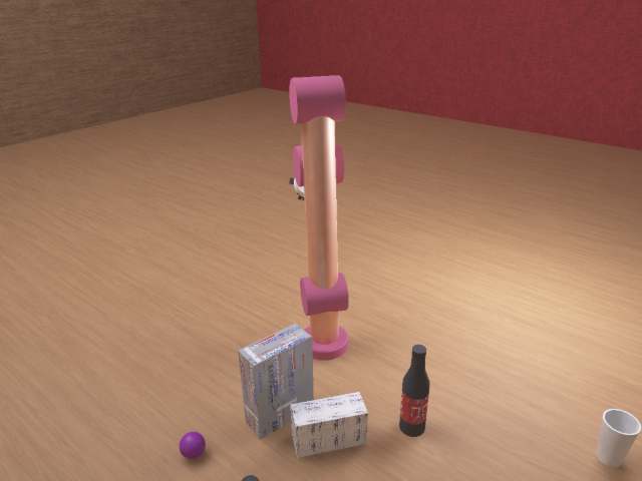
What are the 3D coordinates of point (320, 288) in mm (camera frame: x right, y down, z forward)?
(-1, 124, 1350)

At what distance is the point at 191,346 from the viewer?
1.487 m

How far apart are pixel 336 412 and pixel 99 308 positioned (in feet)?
3.035

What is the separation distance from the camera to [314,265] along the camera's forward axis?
52.41 inches

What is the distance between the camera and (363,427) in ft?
3.758

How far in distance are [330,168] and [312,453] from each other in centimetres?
64.9

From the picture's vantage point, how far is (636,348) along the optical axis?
145.3 cm

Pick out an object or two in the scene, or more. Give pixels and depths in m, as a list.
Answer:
- cup [615,440]: 1.070 m
- bottle [414,395]: 1.130 m
- ball [192,445]: 1.115 m
- box [276,378]: 1.144 m

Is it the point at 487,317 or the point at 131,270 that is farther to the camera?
the point at 131,270

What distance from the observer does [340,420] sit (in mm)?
1119

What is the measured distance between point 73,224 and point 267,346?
1.453m

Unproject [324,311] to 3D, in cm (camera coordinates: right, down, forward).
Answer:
(0.9, 18.6, 136.9)

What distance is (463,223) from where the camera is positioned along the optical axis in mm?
2171

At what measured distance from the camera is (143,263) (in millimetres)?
1915

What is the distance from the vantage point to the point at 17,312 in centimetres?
164.8

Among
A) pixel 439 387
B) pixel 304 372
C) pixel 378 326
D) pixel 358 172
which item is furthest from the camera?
pixel 358 172

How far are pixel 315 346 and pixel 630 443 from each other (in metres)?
0.753

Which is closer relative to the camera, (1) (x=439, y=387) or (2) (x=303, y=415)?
(2) (x=303, y=415)
